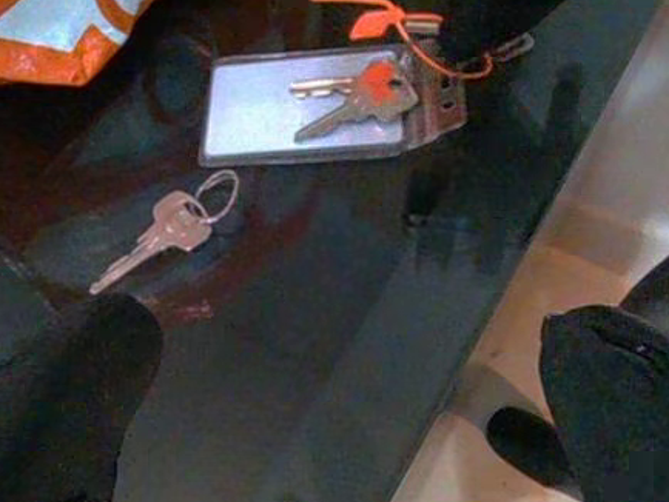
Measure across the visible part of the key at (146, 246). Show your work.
Physical size ≈ 4.8 cm
Edges: (91, 285), (193, 213)
Size in the image = √((193 − 91)² + (285 − 213)²) = 125 px
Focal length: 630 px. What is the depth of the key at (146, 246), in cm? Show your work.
Distance = focal length × physical size ÷ size in the image = 630 × 4.8 ÷ 125 = 24.2 cm
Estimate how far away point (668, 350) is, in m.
0.077
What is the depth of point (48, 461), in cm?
6.7
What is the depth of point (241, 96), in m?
0.261
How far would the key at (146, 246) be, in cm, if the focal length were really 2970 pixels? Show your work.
Distance = focal length × physical size ÷ size in the image = 2970 × 4.8 ÷ 125 = 114.0 cm
